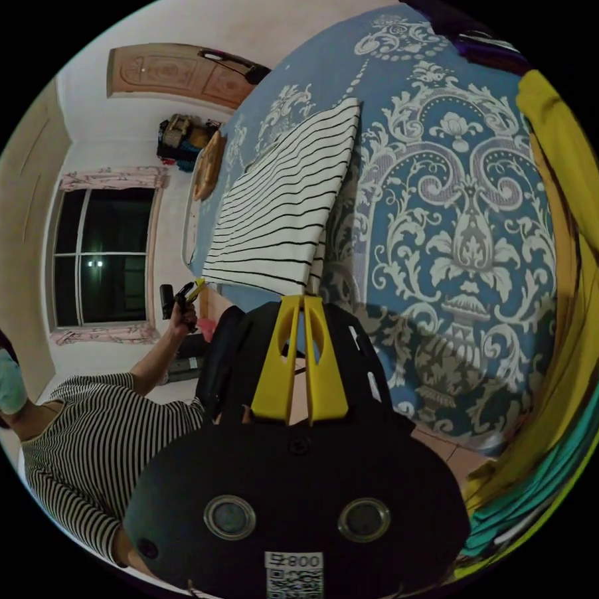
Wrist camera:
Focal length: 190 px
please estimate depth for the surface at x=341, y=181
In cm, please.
33.0 cm.
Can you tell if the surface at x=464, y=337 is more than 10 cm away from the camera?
Yes.
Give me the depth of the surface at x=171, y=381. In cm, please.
359.3 cm.
